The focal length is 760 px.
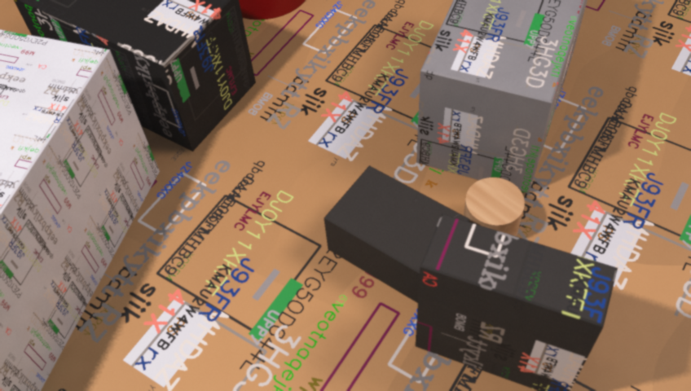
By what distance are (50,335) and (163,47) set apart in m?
0.158

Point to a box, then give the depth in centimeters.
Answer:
[385, 229], 37.9 centimeters

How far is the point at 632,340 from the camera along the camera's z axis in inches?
14.67

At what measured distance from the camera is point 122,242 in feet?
1.380

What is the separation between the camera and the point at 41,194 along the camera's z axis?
0.338 meters

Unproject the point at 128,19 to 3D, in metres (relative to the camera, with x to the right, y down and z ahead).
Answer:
(-0.120, -0.097, 0.418)

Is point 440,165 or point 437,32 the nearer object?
point 440,165

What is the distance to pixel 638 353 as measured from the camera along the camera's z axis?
368 mm

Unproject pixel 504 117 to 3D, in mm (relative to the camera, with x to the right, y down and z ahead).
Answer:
(81, -39, 384)

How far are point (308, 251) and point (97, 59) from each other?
0.146m

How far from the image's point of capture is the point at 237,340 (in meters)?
0.383

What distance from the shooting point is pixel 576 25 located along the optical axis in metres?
0.394

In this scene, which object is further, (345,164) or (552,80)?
(345,164)

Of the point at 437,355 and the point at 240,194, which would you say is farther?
the point at 240,194

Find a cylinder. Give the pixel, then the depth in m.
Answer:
[495,204], 0.393 m

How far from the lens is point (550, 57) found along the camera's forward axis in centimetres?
38.1

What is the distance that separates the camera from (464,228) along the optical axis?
32.0 centimetres

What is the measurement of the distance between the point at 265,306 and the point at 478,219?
11.9cm
